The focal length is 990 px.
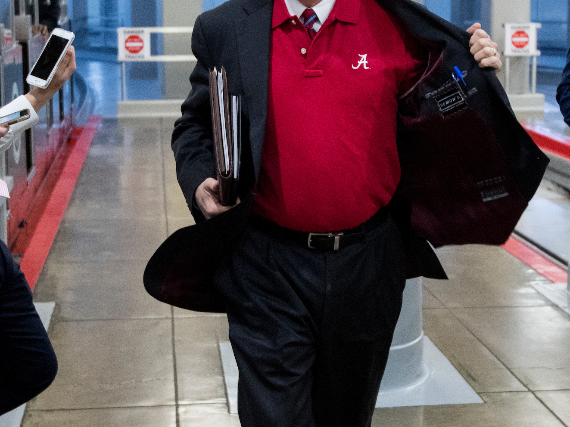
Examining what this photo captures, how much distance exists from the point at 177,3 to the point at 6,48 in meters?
7.88

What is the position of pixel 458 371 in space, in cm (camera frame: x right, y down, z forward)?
(78, 71, 450)

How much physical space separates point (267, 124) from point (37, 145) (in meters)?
6.81

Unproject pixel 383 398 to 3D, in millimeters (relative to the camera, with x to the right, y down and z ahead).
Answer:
(401, 757, 4103)

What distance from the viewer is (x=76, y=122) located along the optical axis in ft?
46.4

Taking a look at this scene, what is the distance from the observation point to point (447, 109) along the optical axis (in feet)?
8.07

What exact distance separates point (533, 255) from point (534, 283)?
0.77m

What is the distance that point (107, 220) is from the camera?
7.71 meters

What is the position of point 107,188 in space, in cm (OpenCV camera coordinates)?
(-161, -23, 896)

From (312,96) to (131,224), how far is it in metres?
5.32

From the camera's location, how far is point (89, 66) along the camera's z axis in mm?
27010

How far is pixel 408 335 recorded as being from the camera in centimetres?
413

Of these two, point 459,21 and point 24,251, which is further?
point 459,21

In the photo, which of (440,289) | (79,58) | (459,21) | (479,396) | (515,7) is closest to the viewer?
(479,396)

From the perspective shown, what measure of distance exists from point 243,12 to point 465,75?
1.91 feet

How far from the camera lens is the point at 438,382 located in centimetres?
429

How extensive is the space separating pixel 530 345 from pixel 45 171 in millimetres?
5850

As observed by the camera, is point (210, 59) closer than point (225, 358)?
Yes

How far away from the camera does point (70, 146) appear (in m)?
11.6

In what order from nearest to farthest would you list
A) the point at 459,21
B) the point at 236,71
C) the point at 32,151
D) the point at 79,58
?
the point at 236,71 < the point at 32,151 < the point at 459,21 < the point at 79,58

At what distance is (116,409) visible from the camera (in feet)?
13.4

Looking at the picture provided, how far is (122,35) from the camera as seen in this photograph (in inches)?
582

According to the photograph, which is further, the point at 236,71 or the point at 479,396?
the point at 479,396
